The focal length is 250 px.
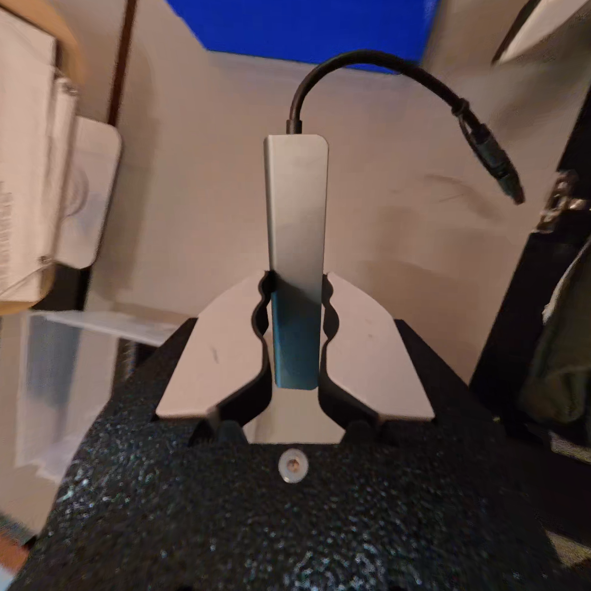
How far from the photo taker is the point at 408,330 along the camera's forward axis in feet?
0.289

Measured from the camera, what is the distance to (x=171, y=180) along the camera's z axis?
1.204 ft

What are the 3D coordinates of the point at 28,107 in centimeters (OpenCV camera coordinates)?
(-27.9, -19.6, 25.9)

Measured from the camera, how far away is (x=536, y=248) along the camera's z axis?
1.001 ft

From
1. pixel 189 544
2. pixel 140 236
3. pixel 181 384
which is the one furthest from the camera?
pixel 140 236

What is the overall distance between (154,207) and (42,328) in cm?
21.9

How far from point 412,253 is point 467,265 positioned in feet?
0.209

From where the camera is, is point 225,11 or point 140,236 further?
point 140,236

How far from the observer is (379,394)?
6.7cm

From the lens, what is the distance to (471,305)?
29.8 centimetres

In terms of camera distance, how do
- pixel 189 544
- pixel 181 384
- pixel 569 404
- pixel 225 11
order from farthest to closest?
1. pixel 569 404
2. pixel 225 11
3. pixel 181 384
4. pixel 189 544

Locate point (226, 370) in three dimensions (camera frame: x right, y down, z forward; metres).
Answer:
(-0.020, 0.022, 0.073)

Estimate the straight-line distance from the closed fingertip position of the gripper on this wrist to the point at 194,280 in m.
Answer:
0.273

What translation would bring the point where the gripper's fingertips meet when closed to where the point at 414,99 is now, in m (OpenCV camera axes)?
(0.141, -0.222, 0.151)

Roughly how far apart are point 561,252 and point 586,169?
9.6 cm

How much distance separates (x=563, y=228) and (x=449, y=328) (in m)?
0.178

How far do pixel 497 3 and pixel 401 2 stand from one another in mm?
160

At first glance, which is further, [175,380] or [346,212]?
[346,212]

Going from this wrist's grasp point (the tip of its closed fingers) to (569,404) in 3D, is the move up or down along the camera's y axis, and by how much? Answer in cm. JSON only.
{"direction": "down", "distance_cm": 13.9}

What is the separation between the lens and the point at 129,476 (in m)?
0.051

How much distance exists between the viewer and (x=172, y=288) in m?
0.380

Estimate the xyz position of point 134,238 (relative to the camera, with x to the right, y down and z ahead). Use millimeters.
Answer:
(-252, -89, 387)

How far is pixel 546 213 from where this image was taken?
0.986 ft

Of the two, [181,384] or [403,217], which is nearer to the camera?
[181,384]

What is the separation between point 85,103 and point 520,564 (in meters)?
0.606

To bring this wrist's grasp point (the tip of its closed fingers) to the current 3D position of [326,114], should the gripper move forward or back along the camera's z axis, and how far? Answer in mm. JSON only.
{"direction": "forward", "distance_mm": 173}

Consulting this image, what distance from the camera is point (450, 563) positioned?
0.038 meters
